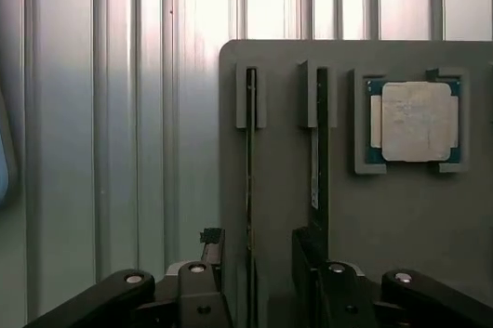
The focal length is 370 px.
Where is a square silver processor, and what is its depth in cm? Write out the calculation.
Pixel: (419, 111)
Edges: (419, 82), (419, 162)
Apparent span = 162 - 82 = 80 px
Actual span ≈ 4.3 cm
Distance from the camera = focal length · actual span / apparent span = 370 · 4.3 / 80 = 19.9 cm
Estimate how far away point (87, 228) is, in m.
0.21
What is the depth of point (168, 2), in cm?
21.7
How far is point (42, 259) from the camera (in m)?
0.21
